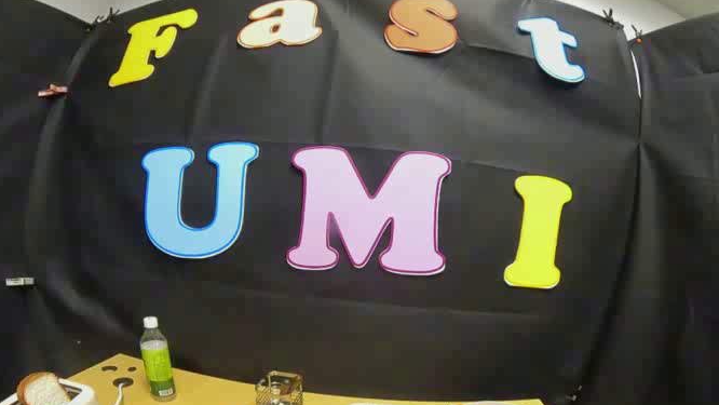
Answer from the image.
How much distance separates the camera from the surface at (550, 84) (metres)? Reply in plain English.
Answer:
Approximately 0.819m.
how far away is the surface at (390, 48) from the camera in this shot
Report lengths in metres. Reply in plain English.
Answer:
The depth is 0.832m.
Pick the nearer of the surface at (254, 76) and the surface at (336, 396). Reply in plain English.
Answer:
The surface at (336, 396) is the nearer one.
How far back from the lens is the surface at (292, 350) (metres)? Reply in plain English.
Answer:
I'd estimate 0.751m.
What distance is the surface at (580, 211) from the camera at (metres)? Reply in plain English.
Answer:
0.777m from the camera.
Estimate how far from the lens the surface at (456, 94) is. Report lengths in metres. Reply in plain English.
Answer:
Approximately 0.813m.
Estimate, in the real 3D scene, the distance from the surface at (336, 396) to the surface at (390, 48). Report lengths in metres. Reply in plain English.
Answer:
approx 0.975m
